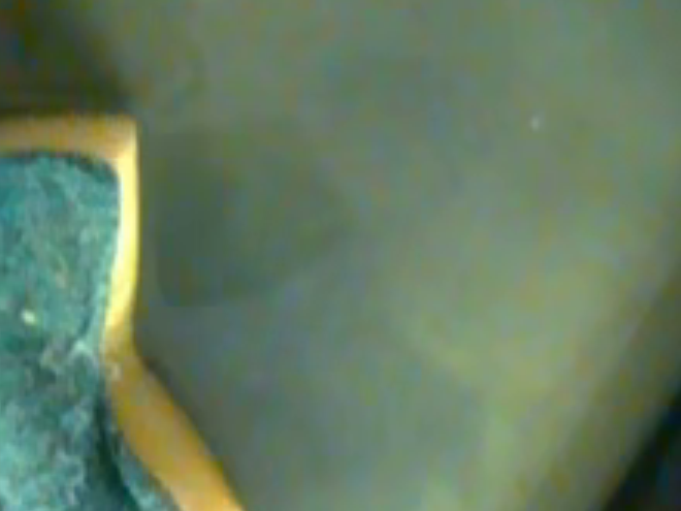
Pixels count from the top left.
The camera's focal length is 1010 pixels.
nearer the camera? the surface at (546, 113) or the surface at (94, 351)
the surface at (94, 351)
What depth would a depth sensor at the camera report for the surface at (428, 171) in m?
0.203 metres
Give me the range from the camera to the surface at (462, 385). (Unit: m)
0.215 metres
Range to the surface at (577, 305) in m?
0.216 metres
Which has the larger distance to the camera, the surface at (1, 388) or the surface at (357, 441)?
the surface at (357, 441)
